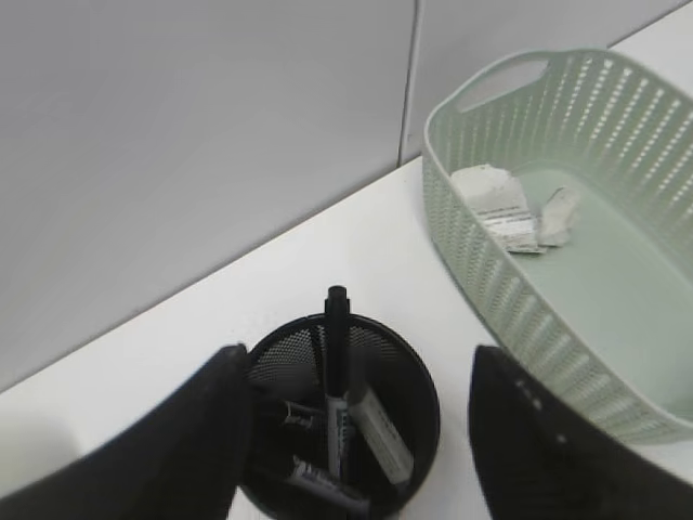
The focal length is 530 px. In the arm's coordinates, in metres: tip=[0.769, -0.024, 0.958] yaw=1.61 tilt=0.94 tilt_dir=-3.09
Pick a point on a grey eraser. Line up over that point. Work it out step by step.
Grey eraser: at (381, 434)
Where the gripper would land: (358, 474)
Offset right in the image ≈ 0.009 m
Offset up in the image ≈ 0.013 m
Image right, in the arm's axes = (cos(yaw), sin(yaw)) = (cos(1.61), sin(1.61)) = (-0.039, 0.999)
Image up, in the arm's axes = (-sin(yaw), cos(yaw)) = (-0.999, -0.039)
Move = offset right × image right + offset up × image up = 0.009 × (-0.039, 0.999) + 0.013 × (-0.999, -0.039) = (-0.013, 0.008) m
Goal = tip + move = (0.769, -0.024) + (-0.013, 0.008) = (0.756, -0.016) m
Distance to move = √((-0.013)² + 0.008²) = 0.015 m
Lined up already (within 0.02 m)? 0.015 < 0.02, so yes
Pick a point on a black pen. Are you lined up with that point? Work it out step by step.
Black pen: at (335, 368)
Where the gripper would land: (358, 474)
Offset right in the image ≈ -0.010 m
Offset up in the image ≈ 0.037 m
Image right, in the arm's axes = (cos(yaw), sin(yaw)) = (cos(1.61), sin(1.61)) = (-0.039, 0.999)
Image up, in the arm's axes = (-sin(yaw), cos(yaw)) = (-0.999, -0.039)
Move = offset right × image right + offset up × image up = -0.010 × (-0.039, 0.999) + 0.037 × (-0.999, -0.039) = (-0.037, -0.011) m
Goal = tip + move = (0.769, -0.024) + (-0.037, -0.011) = (0.732, -0.035) m
Distance to move = √((-0.037)² + (-0.011)²) = 0.039 m
Lined up (within 0.02 m)? 0.039 ≥ 0.02, so no
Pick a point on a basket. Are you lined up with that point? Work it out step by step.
Basket: at (605, 336)
Where the gripper would land: (358, 474)
Offset right in the image ≈ 0.148 m
Offset up in the image ≈ 0.091 m
Image right, in the arm's axes = (cos(yaw), sin(yaw)) = (cos(1.61), sin(1.61)) = (-0.039, 0.999)
Image up, in the arm's axes = (-sin(yaw), cos(yaw)) = (-0.999, -0.039)
Move = offset right × image right + offset up × image up = 0.148 × (-0.039, 0.999) + 0.091 × (-0.999, -0.039) = (-0.097, 0.144) m
Goal = tip + move = (0.769, -0.024) + (-0.097, 0.144) = (0.672, 0.120) m
Distance to move = √((-0.097)² + 0.144²) = 0.174 m
Lined up (within 0.02 m)? 0.174 ≥ 0.02, so no
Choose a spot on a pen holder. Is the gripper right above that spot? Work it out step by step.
Pen holder: at (417, 373)
Where the gripper would land: (358, 474)
Offset right in the image ≈ 0.023 m
Offset up in the image ≈ 0.035 m
Image right, in the arm's axes = (cos(yaw), sin(yaw)) = (cos(1.61), sin(1.61)) = (-0.039, 0.999)
Image up, in the arm's axes = (-sin(yaw), cos(yaw)) = (-0.999, -0.039)
Move = offset right × image right + offset up × image up = 0.023 × (-0.039, 0.999) + 0.035 × (-0.999, -0.039) = (-0.036, 0.022) m
Goal = tip + move = (0.769, -0.024) + (-0.036, 0.022) = (0.733, -0.002) m
Distance to move = √((-0.036)² + 0.022²) = 0.042 m
Lined up (within 0.02 m)? 0.042 ≥ 0.02, so no
